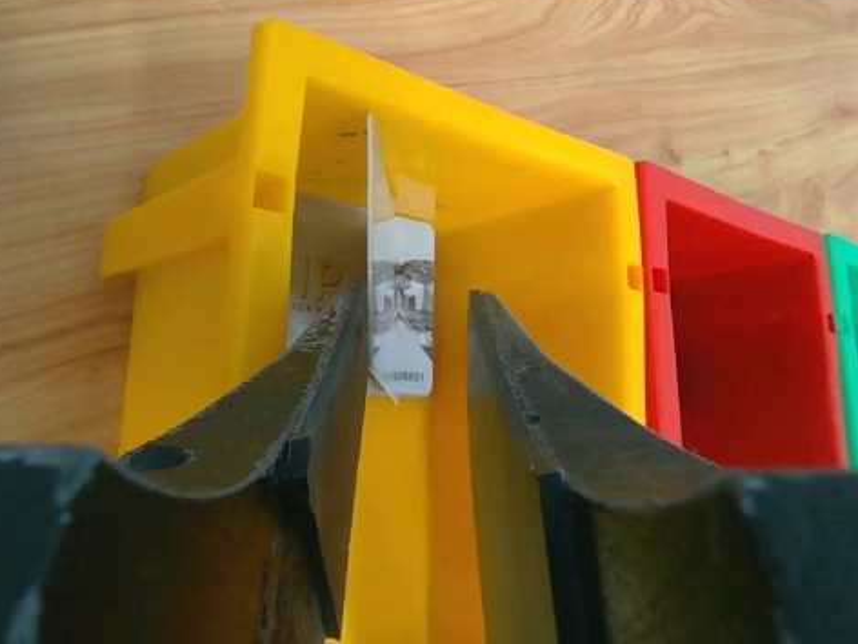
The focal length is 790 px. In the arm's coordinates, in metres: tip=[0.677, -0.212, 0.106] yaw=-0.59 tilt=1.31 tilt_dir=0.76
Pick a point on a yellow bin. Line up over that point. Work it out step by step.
Yellow bin: pixel (535, 190)
Where the gripper would land: (220, 360)
Offset right in the picture: about 0.060 m
Offset up in the picture: about 0.046 m
Picture right, in the arm's axes = (cos(yaw), sin(yaw)) = (cos(-0.59), sin(-0.59)) = (0.831, -0.556)
Picture up, in the arm's axes = (-sin(yaw), cos(yaw)) = (0.556, 0.831)
Move = offset right * picture right + offset up * picture up = 0.060 * (0.831, -0.556) + 0.046 * (0.556, 0.831) = (0.075, 0.005) m
Target = tip + move = (0.677, -0.212) + (0.075, 0.005) = (0.752, -0.207) m
Distance to move = sqrt(0.075^2 + 0.005^2) = 0.075 m
Already lined up (within 0.02 m)? 0.075 >= 0.02, so no
